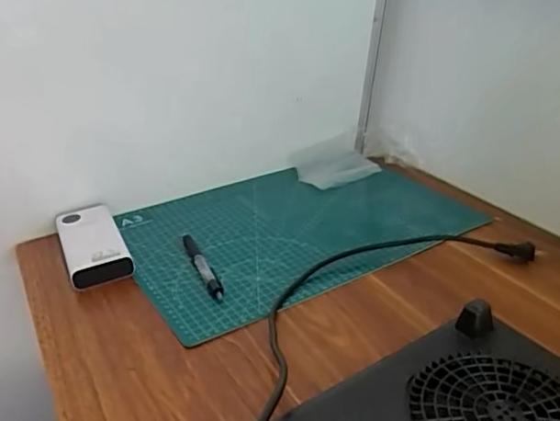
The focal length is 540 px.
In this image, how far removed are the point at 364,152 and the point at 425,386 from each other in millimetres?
574

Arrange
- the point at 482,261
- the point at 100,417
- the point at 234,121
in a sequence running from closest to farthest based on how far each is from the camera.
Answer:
the point at 100,417 < the point at 482,261 < the point at 234,121

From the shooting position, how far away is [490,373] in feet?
1.304

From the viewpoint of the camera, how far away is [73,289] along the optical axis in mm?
591

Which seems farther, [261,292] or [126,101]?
[126,101]

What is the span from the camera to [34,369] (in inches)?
36.09

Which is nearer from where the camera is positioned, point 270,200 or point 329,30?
point 329,30

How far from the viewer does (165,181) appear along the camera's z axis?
3.639 ft

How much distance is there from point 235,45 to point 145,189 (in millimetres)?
655

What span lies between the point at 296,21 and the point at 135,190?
2.341ft

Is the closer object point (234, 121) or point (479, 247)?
point (479, 247)

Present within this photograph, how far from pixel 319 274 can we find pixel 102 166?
668 millimetres

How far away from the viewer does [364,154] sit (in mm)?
921

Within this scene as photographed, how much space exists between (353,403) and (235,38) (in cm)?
36.0

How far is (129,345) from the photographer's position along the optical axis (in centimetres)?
51.1

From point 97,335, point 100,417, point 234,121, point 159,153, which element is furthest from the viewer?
point 159,153

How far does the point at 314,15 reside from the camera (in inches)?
22.80

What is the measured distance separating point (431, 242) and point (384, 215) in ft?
0.371

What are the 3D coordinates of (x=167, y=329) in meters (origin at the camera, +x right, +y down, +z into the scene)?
(-0.110, 0.116, 0.523)

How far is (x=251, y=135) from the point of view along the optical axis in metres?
0.910

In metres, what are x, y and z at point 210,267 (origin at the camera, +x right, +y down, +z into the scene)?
(-0.081, 0.066, 0.630)

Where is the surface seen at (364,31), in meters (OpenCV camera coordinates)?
(0.117, -0.249, 0.749)

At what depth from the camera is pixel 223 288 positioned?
22.99 inches
